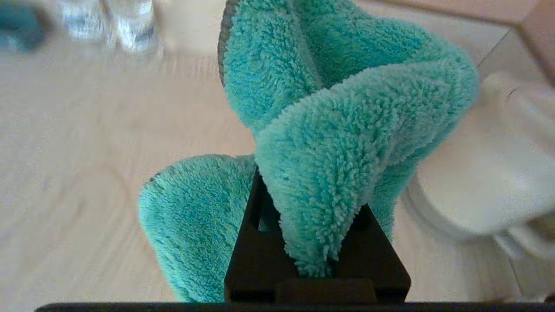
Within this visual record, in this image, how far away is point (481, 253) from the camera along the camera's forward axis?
378mm

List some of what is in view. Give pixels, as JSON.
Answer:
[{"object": "cloth", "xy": [330, 130]}]

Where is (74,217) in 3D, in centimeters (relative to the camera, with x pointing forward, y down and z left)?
(34.3, 7.4, 25.6)

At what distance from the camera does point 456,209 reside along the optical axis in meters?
0.331

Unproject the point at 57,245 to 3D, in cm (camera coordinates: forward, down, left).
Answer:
(32.3, 10.3, 26.2)

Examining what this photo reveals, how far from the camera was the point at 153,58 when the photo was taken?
51.2 centimetres

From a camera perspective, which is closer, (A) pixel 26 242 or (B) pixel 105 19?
(A) pixel 26 242

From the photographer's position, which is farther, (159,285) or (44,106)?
(44,106)

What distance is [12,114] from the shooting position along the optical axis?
0.415 metres

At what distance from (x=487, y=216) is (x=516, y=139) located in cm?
10.4

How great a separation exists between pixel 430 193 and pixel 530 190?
0.336ft

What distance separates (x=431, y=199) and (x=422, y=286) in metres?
0.111

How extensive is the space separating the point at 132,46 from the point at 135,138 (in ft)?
0.520

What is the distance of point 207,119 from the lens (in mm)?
457

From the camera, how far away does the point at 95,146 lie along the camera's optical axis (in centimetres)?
40.2

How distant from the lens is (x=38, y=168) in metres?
0.371

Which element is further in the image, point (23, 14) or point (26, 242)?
point (23, 14)

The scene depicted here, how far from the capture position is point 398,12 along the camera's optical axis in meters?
0.437
